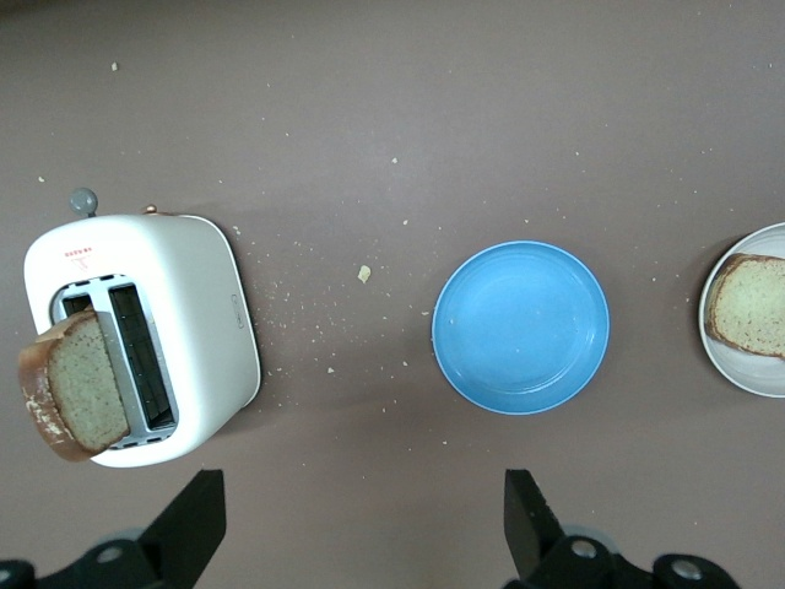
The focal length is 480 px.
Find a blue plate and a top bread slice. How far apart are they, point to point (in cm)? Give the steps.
Blue plate: pixel (521, 322), depth ≈ 54.8 cm
Top bread slice: pixel (66, 374), depth ≈ 35.3 cm
Difference in the image plane ≈ 39.3 cm
Depth difference = 54.8 - 35.3 = 19.5 cm
Distance = √(difference in the image plane² + depth difference²) = √(39.3² + 19.5²) = 43.9 cm
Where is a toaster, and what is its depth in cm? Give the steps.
Location: (156, 275)
Opposite edges: (108, 214), (188, 452)
Apparent span = √((188 - 108)² + (452 - 214)²) = 251 px
Physical span ≈ 21.4 cm
Distance = focal length · physical span / apparent span = 480 · 21.4 / 251 = 40.9 cm
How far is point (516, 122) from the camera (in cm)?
52.5
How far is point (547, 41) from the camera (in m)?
0.513
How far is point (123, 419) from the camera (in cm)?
40.7
